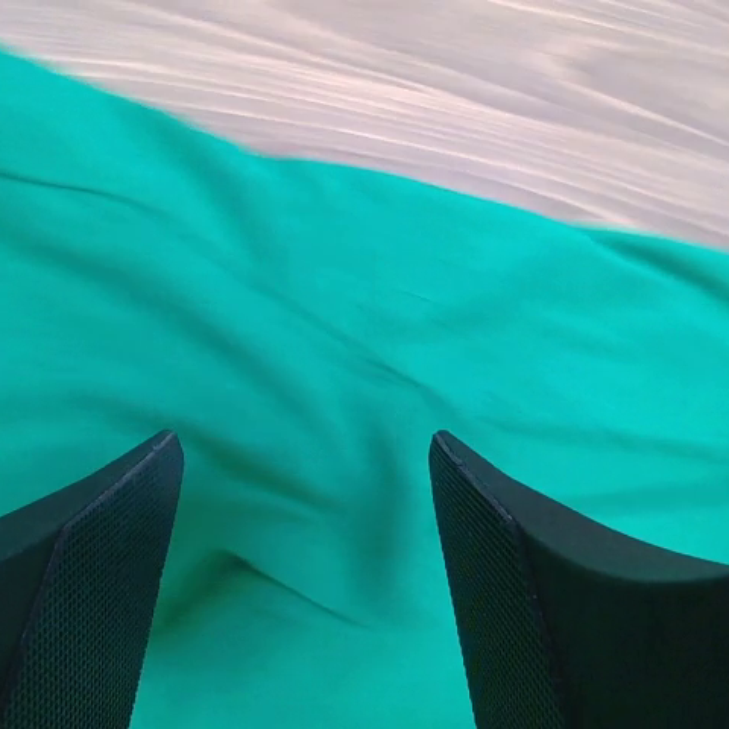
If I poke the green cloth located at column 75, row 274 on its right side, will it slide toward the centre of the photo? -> no
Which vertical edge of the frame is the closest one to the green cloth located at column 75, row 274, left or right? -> left
